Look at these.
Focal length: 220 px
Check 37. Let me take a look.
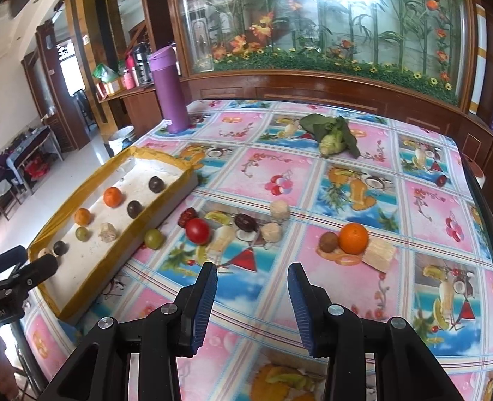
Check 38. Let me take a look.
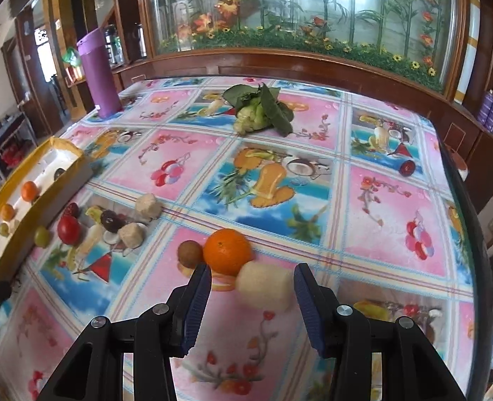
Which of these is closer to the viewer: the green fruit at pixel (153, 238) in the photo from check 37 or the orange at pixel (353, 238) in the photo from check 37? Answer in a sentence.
Looking at the green fruit at pixel (153, 238) in the photo from check 37 and the orange at pixel (353, 238) in the photo from check 37, what sits nearer the lens is the orange.
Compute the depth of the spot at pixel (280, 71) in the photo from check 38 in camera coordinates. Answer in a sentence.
The distance from the camera to the spot at pixel (280, 71) in the photo from check 38 comes out to 99.0 centimeters.
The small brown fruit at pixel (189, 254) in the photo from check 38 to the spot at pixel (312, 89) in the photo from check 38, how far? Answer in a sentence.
The real-world distance between the small brown fruit at pixel (189, 254) in the photo from check 38 and the spot at pixel (312, 89) in the photo from check 38 is approximately 35.9 centimeters.
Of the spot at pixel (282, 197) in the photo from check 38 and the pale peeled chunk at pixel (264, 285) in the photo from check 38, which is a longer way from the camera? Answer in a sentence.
Of the two, the spot at pixel (282, 197) in the photo from check 38 and the pale peeled chunk at pixel (264, 285) in the photo from check 38, the farther is the spot at pixel (282, 197) in the photo from check 38.
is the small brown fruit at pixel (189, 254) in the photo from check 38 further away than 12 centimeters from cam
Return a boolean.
True
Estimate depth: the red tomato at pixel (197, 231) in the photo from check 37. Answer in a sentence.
The red tomato at pixel (197, 231) in the photo from check 37 appears at a camera distance of 24.1 centimeters.
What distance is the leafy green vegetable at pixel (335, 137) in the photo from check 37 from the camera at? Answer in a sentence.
The leafy green vegetable at pixel (335, 137) in the photo from check 37 appears at a camera distance of 34.0 centimeters.
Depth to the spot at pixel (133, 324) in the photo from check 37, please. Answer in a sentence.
The spot at pixel (133, 324) in the photo from check 37 lies at roughly 6.8 centimeters from the camera.
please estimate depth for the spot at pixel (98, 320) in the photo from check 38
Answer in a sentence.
From where the picture was taken, the spot at pixel (98, 320) in the photo from check 38 is about 6.1 centimeters away.
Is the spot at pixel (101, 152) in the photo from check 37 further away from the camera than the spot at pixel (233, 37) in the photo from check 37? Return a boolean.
True
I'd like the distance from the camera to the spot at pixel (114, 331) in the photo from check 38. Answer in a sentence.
The estimated depth of the spot at pixel (114, 331) in the photo from check 38 from the camera is 6.2 centimeters.
